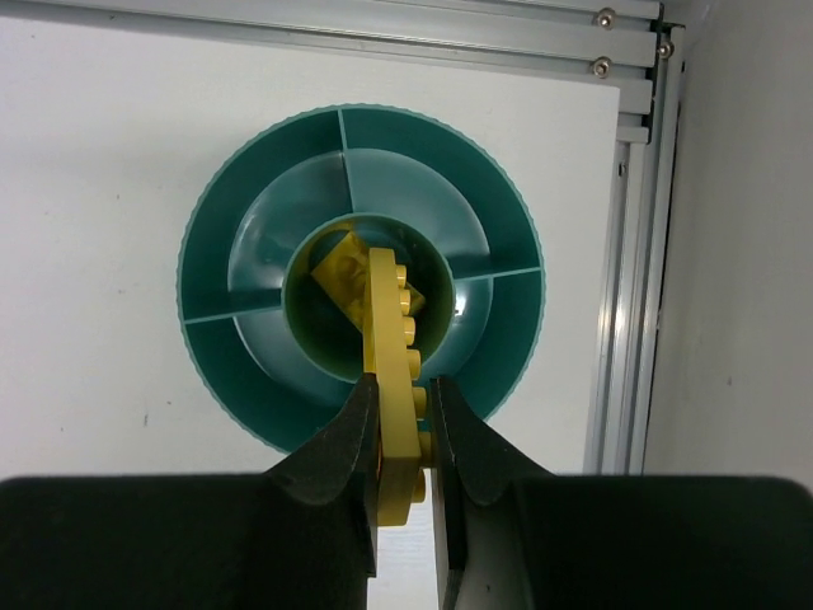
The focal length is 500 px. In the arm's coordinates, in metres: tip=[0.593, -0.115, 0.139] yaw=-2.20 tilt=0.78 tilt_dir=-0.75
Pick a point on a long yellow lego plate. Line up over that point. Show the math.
Long yellow lego plate: at (391, 337)
Spot straight below the gripper: (406, 383)
Offset right in the image ≈ -0.004 m
Offset up in the image ≈ 0.014 m
Image right, in the arm's axes = (cos(yaw), sin(yaw)) = (cos(-2.20), sin(-2.20)) = (-0.589, -0.808)
Image up, in the arm's axes = (-sin(yaw), cos(yaw)) = (0.808, -0.589)
Move = offset right × image right + offset up × image up = -0.004 × (-0.589, -0.808) + 0.014 × (0.808, -0.589) = (0.014, -0.005) m
Target = tip + move = (0.593, -0.115) + (0.014, -0.005) = (0.607, -0.120) m
Length of the move = √(0.014² + (-0.005)²) = 0.015 m
Lined up before the move (within 0.02 m)? 0.015 < 0.02, so yes
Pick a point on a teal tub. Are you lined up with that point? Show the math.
Teal tub: at (216, 229)
Spot straight below the gripper: (406, 383)
Offset right in the image ≈ -0.074 m
Offset up in the image ≈ 0.052 m
Image right, in the arm's axes = (cos(yaw), sin(yaw)) = (cos(-2.20), sin(-2.20)) = (-0.589, -0.808)
Image up, in the arm's axes = (-sin(yaw), cos(yaw)) = (0.808, -0.589)
Move = offset right × image right + offset up × image up = -0.074 × (-0.589, -0.808) + 0.052 × (0.808, -0.589) = (0.086, 0.029) m
Target = tip + move = (0.593, -0.115) + (0.086, 0.029) = (0.679, -0.086) m
Length of the move = √(0.086² + 0.029²) = 0.091 m
Lined up (within 0.02 m)? 0.091 ≥ 0.02, so no
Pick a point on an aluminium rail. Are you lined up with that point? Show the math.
Aluminium rail: at (635, 254)
Spot straight below the gripper: (406, 383)
Offset right in the image ≈ 0.173 m
Offset up in the image ≈ 0.042 m
Image right, in the arm's axes = (cos(yaw), sin(yaw)) = (cos(-2.20), sin(-2.20)) = (-0.589, -0.808)
Image up, in the arm's axes = (-sin(yaw), cos(yaw)) = (0.808, -0.589)
Move = offset right × image right + offset up × image up = 0.173 × (-0.589, -0.808) + 0.042 × (0.808, -0.589) = (-0.068, -0.165) m
Target = tip + move = (0.593, -0.115) + (-0.068, -0.165) = (0.525, -0.280) m
Length of the move = √((-0.068)² + (-0.165)²) = 0.178 m
Lined up (within 0.02 m)? 0.178 ≥ 0.02, so no
